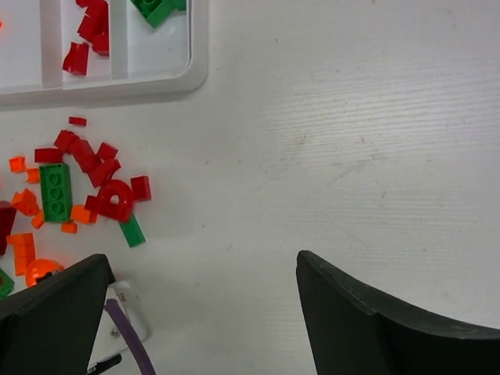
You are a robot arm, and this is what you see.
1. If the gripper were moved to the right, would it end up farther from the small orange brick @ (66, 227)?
yes
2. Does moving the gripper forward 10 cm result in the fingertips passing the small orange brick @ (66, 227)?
no
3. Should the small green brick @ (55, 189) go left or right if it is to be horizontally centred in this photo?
right
